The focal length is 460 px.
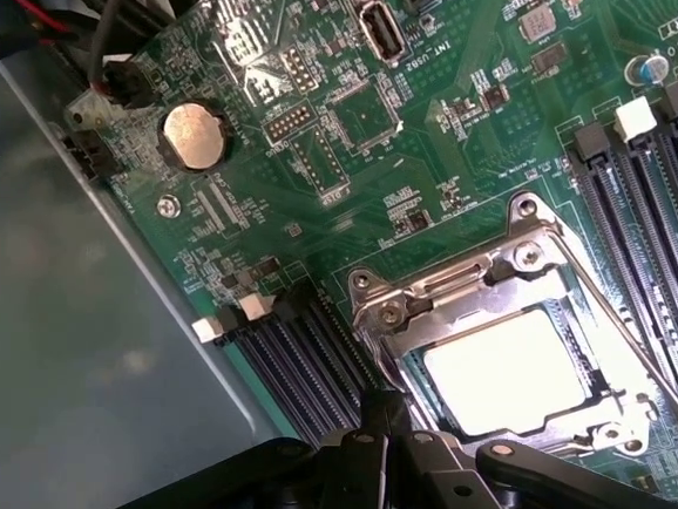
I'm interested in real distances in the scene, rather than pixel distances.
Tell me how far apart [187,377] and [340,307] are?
6.6 cm

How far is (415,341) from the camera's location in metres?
0.151

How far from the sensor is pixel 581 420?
0.492 feet

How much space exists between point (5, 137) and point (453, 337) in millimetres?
159

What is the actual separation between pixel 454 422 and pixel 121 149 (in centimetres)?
14.9

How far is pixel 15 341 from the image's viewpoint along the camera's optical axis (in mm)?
186

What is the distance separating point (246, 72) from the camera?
139 mm

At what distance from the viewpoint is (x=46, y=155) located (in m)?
0.151

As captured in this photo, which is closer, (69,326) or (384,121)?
(384,121)

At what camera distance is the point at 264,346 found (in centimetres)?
17.0

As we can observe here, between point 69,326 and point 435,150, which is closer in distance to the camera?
point 435,150

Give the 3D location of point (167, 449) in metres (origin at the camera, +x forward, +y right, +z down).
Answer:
(0.189, -0.071, 0.081)

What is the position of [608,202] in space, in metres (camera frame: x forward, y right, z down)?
(0.128, 0.076, -0.015)

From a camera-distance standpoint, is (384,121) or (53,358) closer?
(384,121)

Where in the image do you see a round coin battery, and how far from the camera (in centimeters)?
[194,135], 14.4 centimeters

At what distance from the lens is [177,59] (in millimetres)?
142

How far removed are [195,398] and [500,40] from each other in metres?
0.159

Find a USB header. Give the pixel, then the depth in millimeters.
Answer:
(386, 31), 114 millimeters

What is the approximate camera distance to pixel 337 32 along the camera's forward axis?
0.129 meters
